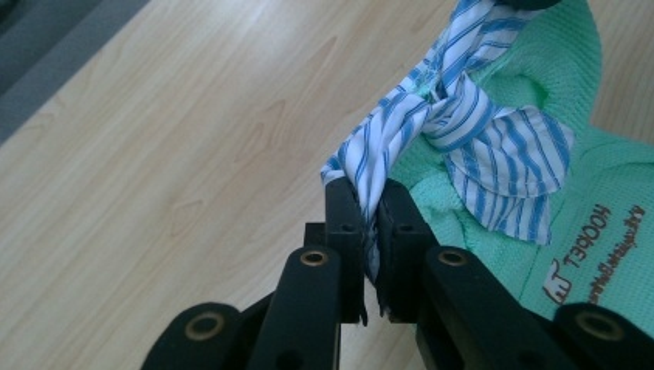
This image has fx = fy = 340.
* **the blue-and-white striped ribbon seen at (464, 132) distance from viewpoint:** 9.7 centimeters
* **closest between pixel (302, 270) and the mint green cloth bag seen at (603, 225):** pixel (302, 270)
* **measured depth of pixel (20, 95):** 101.0 centimeters
* **farther from camera (pixel (28, 313) vs pixel (44, 85)):** pixel (44, 85)
* **deeper of pixel (535, 144) and pixel (134, 338):** pixel (134, 338)
* **range the mint green cloth bag seen at (603, 225) to the blue-and-white striped ribbon seen at (464, 132):** 16.3 centimeters
